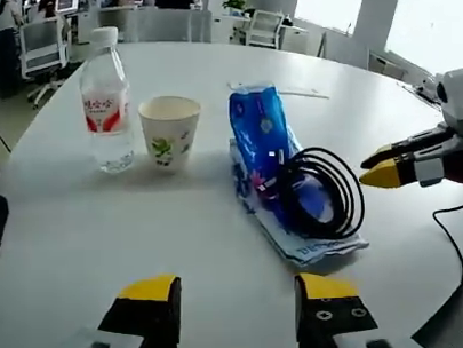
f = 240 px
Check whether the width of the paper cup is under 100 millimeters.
Yes
